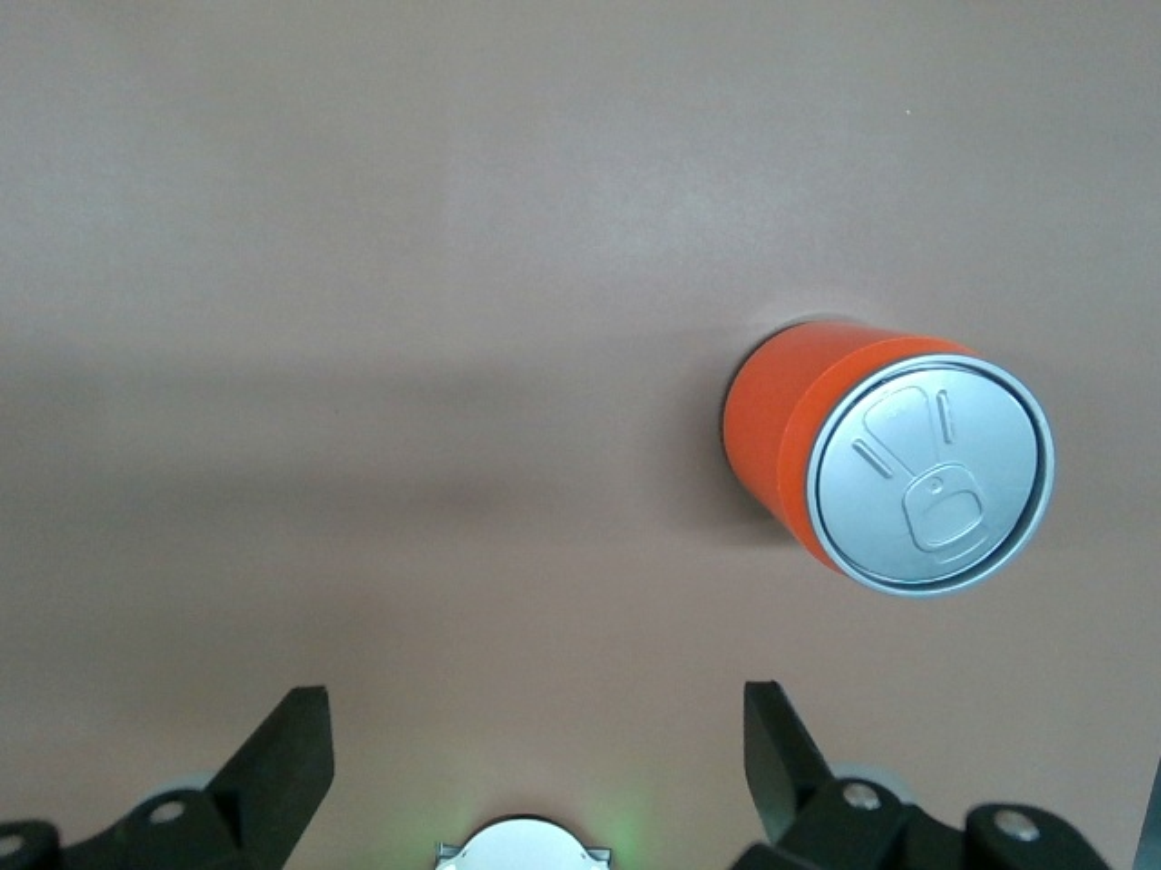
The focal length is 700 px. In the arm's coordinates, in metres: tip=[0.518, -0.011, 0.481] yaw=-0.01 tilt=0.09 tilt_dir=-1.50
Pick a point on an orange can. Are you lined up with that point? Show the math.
Orange can: pixel (893, 448)
Where the gripper would land: (563, 391)
Error right in the picture ≈ 0.212 m
Error up in the picture ≈ -0.009 m
Picture right, in the arm's axes = (cos(yaw), sin(yaw)) = (cos(-0.01), sin(-0.01)) = (1.000, -0.010)
Picture up, in the arm's axes = (-sin(yaw), cos(yaw)) = (0.010, 1.000)
Move = error right * picture right + error up * picture up = 0.212 * (1.000, -0.010) + (-0.009) * (0.010, 1.000) = (0.212, -0.011) m
Goal = tip + move = (0.518, -0.011) + (0.212, -0.011) = (0.730, -0.022) m
Length of the move = sqrt(0.212^2 + (-0.011)^2) = 0.212 m
Lined up (within 0.02 m)? 0.212 >= 0.02, so no
